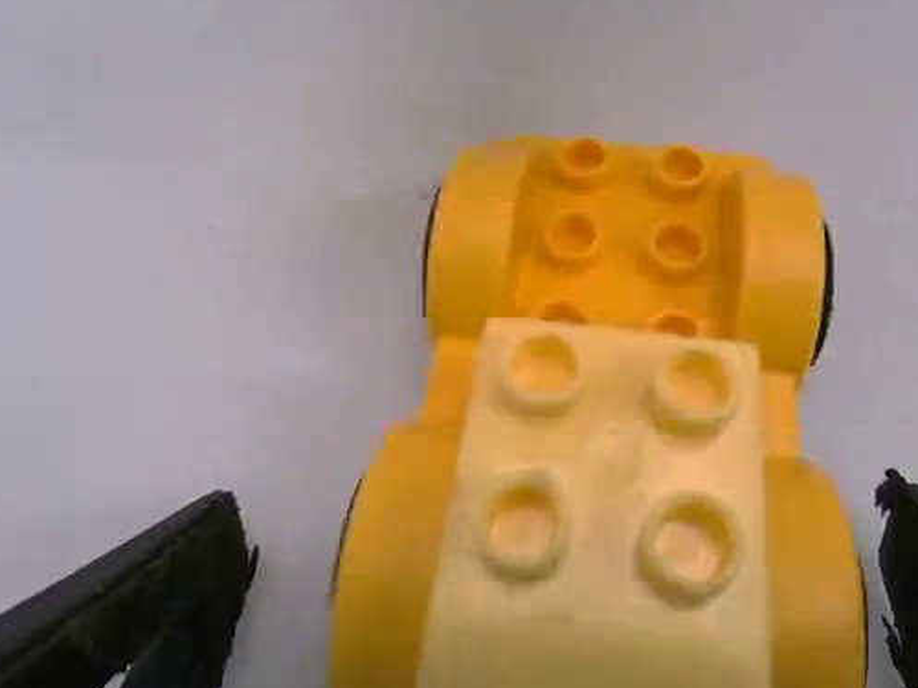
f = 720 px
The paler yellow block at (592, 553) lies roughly 28 mm from the fingertips.
